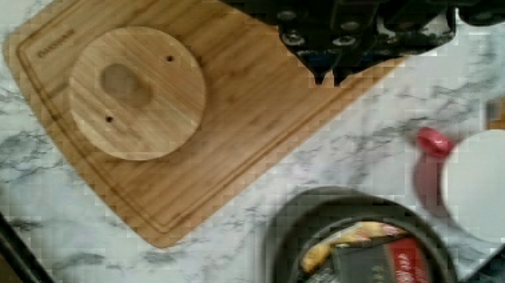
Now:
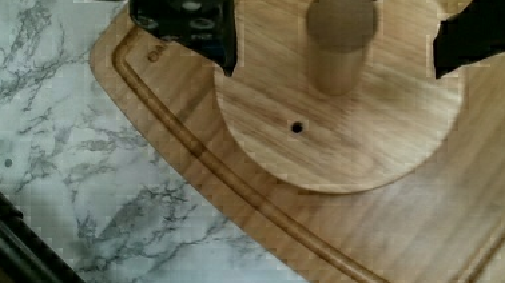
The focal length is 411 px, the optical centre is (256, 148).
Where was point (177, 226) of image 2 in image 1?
[38, 156]
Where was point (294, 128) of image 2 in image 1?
[108, 119]
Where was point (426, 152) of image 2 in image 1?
[172, 148]
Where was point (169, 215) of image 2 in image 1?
[35, 149]
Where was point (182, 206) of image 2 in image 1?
[44, 146]
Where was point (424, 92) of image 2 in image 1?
[179, 118]
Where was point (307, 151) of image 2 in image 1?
[112, 133]
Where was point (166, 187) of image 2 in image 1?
[36, 133]
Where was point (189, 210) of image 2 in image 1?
[47, 149]
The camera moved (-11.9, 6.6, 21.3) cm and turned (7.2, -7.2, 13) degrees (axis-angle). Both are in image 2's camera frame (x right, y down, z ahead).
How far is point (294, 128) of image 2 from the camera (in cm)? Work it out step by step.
Match in image 1: (108, 119)
Lens distortion: small
Without the rotation = (108, 119) rotated by (-7.2, 7.2, -13) degrees = (166, 198)
Disparity in x = 166 − 294 = -128 px
Pixels from centre = 166 − 256 = -90 px
Depth = (focal length × move right − pixels from centre × move ahead) ÷ disparity = (411 × (-11.9) − (-90) × 21.3) ÷ (-128) = (-4890.9 − (-1917)) ÷ (-128) = -2973.9 ÷ (-128) = 23.2 cm
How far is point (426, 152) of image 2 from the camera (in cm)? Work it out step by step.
Match in image 1: (172, 148)
Lens distortion: small
Without the rotation = (172, 148) rotated by (-7.2, 7.2, -13) degrees = (232, 212)
Disparity in x = 232 − 426 = -194 px
Pixels from centre = 232 − 256 = -24 px
Depth = (focal length × move right − pixels from centre × move ahead) ÷ disparity = (411 × (-11.9) − (-24) × 21.3) ÷ (-194) = (-4890.9 − (-511.2)) ÷ (-194) = -4379.7 ÷ (-194) = 22.6 cm
